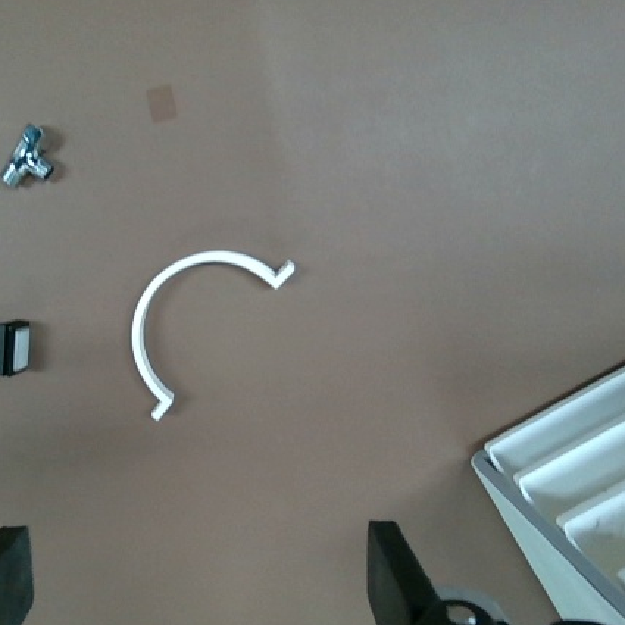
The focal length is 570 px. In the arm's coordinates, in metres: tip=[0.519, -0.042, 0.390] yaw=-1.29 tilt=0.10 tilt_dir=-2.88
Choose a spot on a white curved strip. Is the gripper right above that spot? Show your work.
White curved strip: at (219, 255)
Going straight down, the gripper lands at: (228, 308)
Gap right in the image ≈ -0.007 m
Gap up in the image ≈ 0.052 m
Image right, in the arm's axes = (cos(yaw), sin(yaw)) = (cos(-1.29), sin(-1.29)) = (0.277, -0.961)
Image up, in the arm's axes = (-sin(yaw), cos(yaw)) = (0.961, 0.277)
Move = gap right × image right + gap up × image up = -0.007 × (0.277, -0.961) + 0.052 × (0.961, 0.277) = (0.048, 0.021) m
New position = tip + move = (0.519, -0.042) + (0.048, 0.021) = (0.567, -0.021) m
Distance to move = √(0.048² + 0.021²) = 0.052 m
Lined up (within 0.02 m)? 0.052 ≥ 0.02, so no
